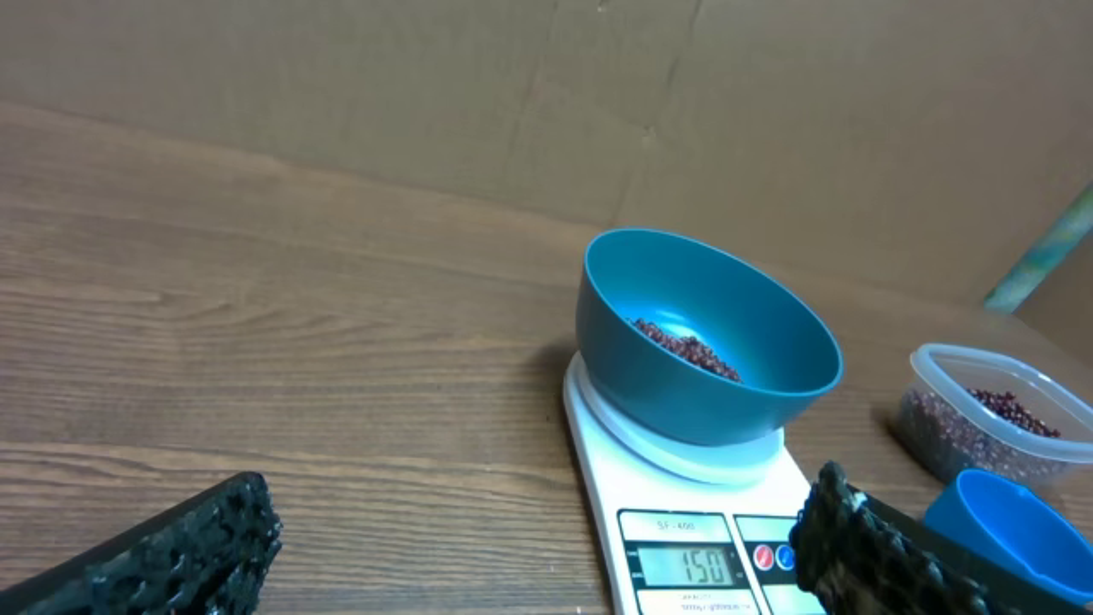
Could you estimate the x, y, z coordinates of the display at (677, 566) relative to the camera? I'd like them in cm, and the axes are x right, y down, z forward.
(6.5, 13.0, 27.9)
